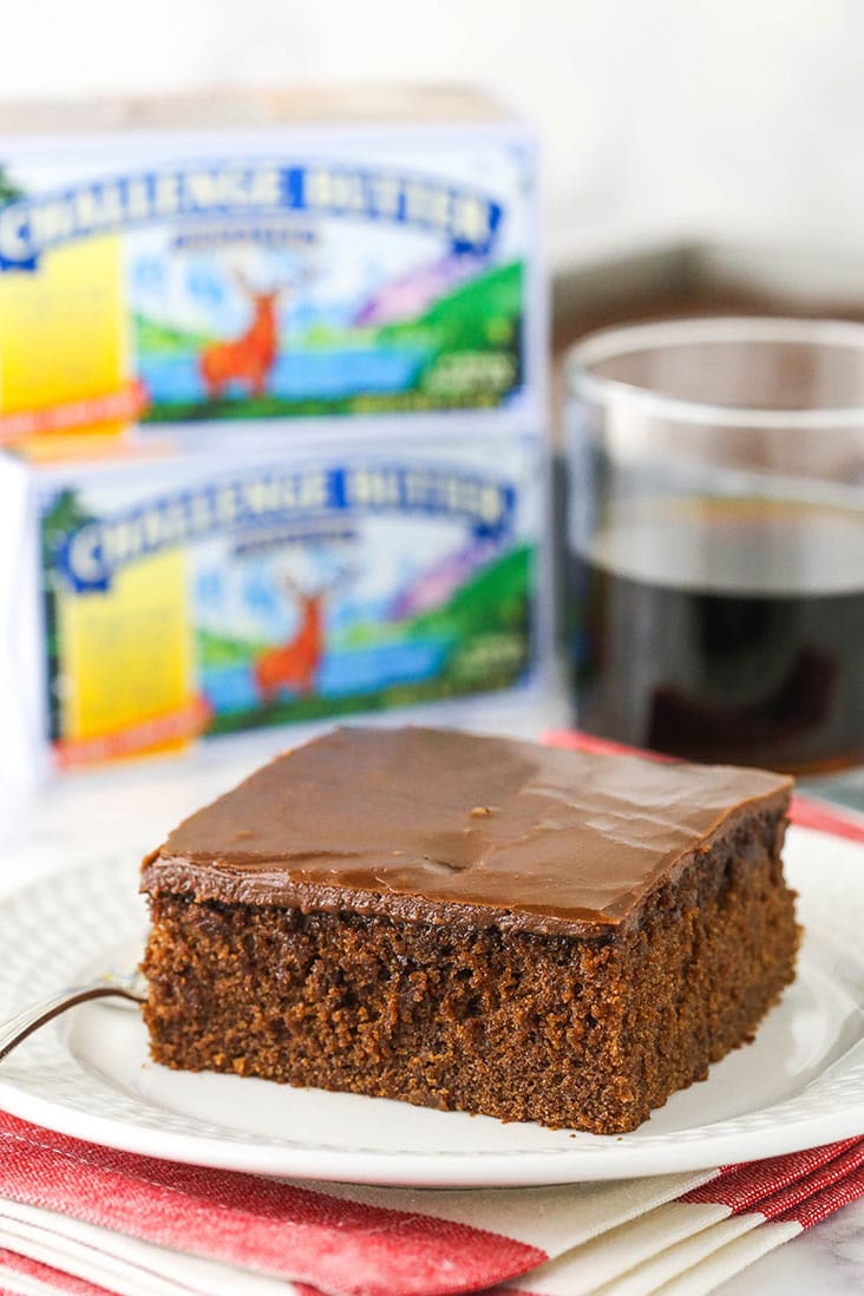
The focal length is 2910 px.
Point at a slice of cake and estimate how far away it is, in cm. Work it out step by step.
Pixel: (475, 925)
Endpoints: (154, 930), (790, 921)
Apparent span = sqrt((790 - 154)^2 + (930 - 921)^2) = 636 px
Real span: about 9.8 cm
Distance from the camera = focal length * real span / apparent span = 2910 * 9.8 / 636 = 44.8 cm
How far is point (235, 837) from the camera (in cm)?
45.1
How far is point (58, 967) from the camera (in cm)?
48.1
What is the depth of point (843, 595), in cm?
57.4
